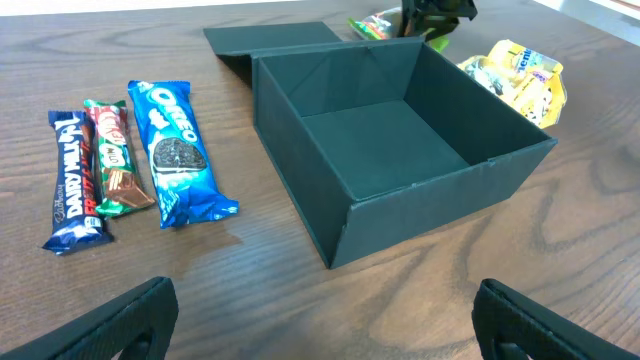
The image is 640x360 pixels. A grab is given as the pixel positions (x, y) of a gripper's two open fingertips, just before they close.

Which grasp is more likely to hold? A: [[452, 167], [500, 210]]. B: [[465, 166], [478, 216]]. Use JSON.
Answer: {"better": "A", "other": "off_balance"}

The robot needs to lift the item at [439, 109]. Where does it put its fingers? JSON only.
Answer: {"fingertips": [[443, 170], [502, 211]]}

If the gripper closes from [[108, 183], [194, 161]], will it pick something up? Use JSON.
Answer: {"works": false, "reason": "finger_hits_object"}

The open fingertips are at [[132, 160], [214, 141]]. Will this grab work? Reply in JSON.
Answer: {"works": true}

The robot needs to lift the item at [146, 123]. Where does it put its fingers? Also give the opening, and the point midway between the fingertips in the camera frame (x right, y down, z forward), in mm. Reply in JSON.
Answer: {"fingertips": [[133, 159], [213, 142]], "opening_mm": 68, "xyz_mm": [-132, -27, 292]}

